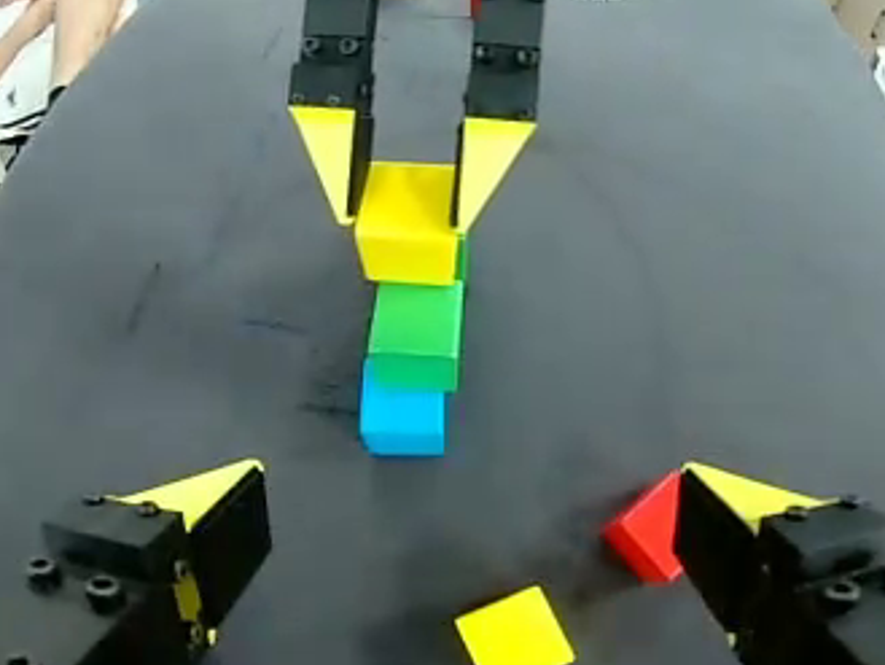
How wide do my fingers need to spread to hold the green cube near (418, 319)?
1.2 inches

Please report the distance between the lens and the green cube near (418, 319).
7.5 inches

